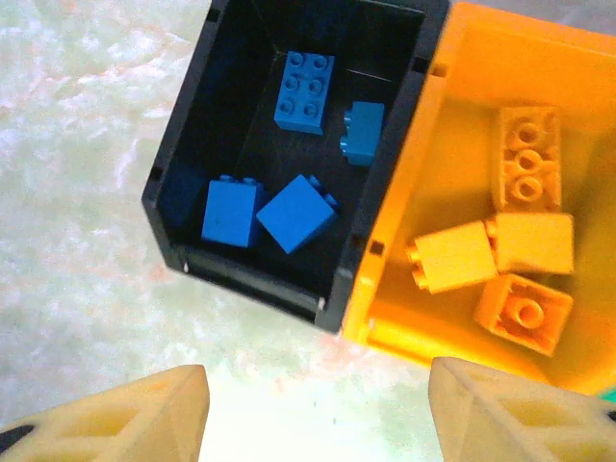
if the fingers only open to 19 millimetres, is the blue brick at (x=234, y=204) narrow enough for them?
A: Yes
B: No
B
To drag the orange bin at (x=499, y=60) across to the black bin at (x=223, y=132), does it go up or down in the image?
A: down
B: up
A
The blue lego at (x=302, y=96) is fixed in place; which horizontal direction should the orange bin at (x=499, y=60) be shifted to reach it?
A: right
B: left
B
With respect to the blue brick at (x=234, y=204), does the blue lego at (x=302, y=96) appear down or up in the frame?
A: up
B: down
A
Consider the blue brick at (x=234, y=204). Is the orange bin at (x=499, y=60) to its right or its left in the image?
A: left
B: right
B
